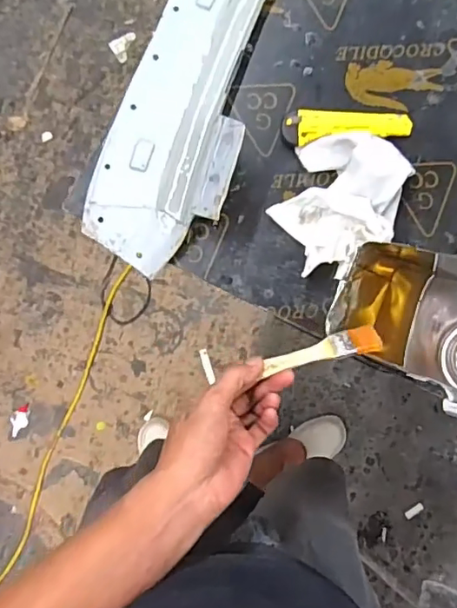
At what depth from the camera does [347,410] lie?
1.384 m

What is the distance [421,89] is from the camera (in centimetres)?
57.2

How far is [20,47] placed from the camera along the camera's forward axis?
151.9 centimetres

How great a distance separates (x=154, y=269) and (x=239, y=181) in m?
0.135

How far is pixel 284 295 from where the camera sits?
1.858 ft

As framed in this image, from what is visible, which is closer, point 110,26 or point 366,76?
point 366,76

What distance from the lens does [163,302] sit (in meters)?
1.433

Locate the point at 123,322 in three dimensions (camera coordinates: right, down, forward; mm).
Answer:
(-274, 47, 1441)

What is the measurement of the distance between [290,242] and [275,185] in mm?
67

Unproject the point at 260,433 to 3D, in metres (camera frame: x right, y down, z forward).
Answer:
(0.029, 0.113, 0.462)

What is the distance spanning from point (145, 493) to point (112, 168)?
345 mm

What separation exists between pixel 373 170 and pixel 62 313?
3.647 feet

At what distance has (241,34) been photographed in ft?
1.891

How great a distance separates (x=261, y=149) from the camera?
581 mm

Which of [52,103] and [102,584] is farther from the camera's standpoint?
[52,103]

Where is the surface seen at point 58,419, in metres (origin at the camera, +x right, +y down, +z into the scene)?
(-0.439, 0.302, 1.442)

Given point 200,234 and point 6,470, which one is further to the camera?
point 6,470

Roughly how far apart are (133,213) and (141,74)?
0.153 meters

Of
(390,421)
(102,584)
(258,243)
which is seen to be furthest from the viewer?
(390,421)

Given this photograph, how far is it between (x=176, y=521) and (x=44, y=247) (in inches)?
48.15

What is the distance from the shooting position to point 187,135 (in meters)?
0.570

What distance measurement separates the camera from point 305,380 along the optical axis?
1.402 meters

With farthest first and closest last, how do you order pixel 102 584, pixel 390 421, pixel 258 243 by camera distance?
pixel 390 421 → pixel 258 243 → pixel 102 584
